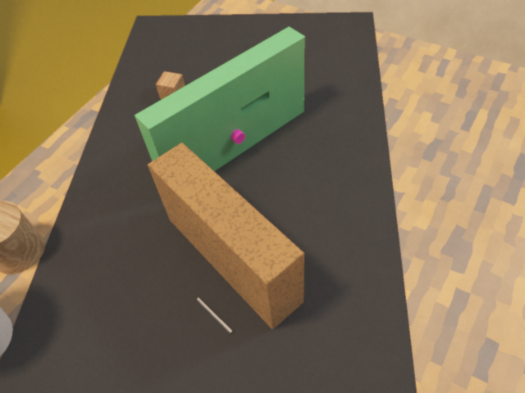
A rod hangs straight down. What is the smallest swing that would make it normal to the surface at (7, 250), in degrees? 90°
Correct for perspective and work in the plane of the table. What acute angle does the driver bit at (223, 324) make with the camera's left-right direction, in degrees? 45°
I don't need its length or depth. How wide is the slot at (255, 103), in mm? 11 millimetres
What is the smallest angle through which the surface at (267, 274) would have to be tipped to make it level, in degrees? 1°
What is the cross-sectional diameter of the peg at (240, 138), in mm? 14 millimetres
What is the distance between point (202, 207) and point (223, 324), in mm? 118 millimetres
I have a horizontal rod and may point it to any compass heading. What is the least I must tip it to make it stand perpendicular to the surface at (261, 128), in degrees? 0°
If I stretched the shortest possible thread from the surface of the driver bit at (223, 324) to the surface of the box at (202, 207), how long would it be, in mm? 28 millimetres
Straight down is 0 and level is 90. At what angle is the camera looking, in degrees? 37°
